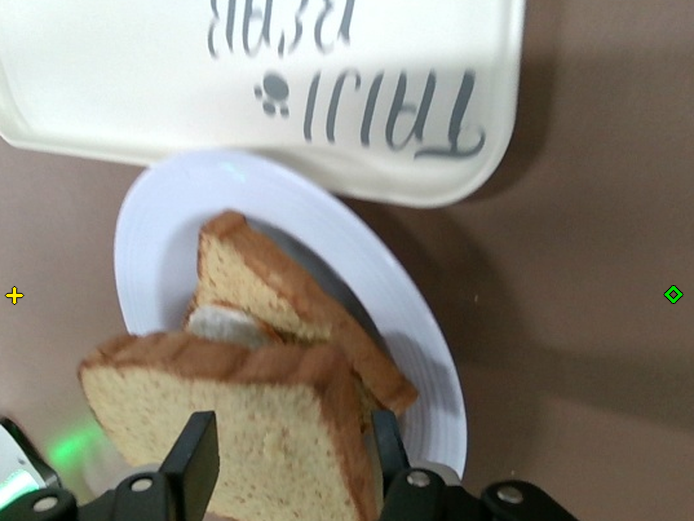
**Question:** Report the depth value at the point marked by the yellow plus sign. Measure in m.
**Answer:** 0.503

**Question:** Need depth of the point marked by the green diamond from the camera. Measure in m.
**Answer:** 0.168

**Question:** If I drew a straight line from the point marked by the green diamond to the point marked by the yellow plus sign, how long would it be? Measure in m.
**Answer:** 0.564

